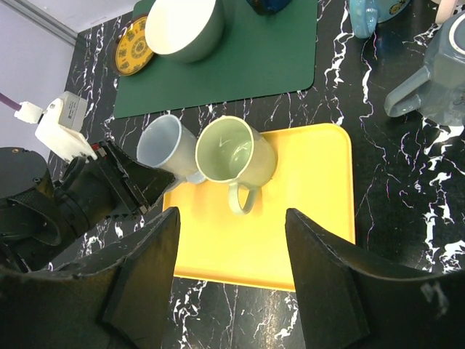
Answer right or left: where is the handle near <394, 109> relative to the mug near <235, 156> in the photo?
right
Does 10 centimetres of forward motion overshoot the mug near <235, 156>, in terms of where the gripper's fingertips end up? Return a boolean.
false
